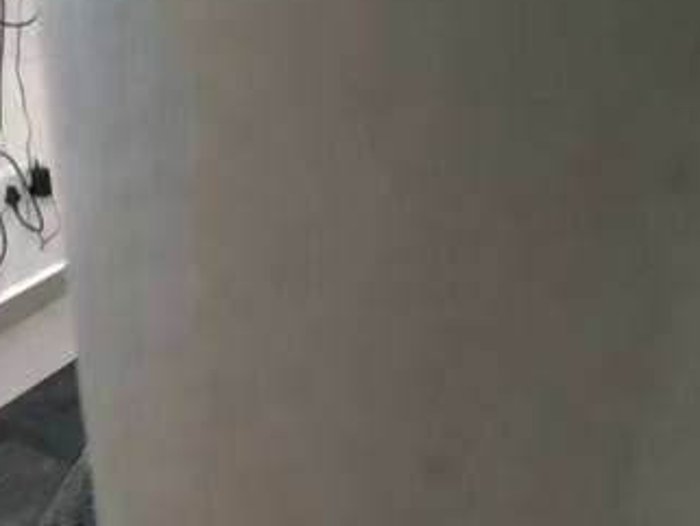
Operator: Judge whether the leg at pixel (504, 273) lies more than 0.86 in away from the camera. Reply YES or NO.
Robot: YES
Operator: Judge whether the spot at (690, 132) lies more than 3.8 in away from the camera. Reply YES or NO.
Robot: NO
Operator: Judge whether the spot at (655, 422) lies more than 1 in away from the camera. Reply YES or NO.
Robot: YES
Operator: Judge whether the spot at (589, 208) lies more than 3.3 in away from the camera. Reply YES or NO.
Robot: NO
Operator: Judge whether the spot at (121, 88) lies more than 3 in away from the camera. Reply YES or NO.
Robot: NO
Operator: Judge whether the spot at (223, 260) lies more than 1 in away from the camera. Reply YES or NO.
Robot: YES
